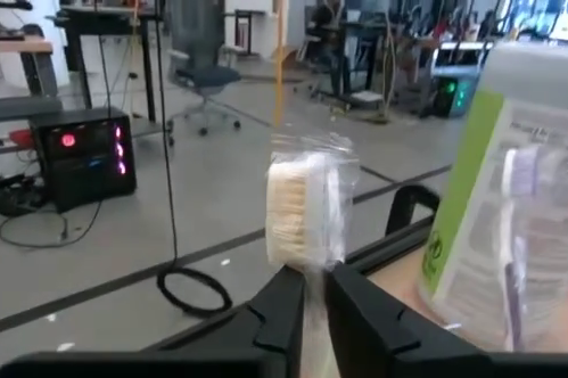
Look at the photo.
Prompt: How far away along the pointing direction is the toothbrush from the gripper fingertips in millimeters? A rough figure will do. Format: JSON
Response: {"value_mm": 129}

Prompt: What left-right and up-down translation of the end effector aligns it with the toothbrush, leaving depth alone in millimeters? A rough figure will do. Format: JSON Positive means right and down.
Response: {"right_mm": 140, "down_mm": -3}

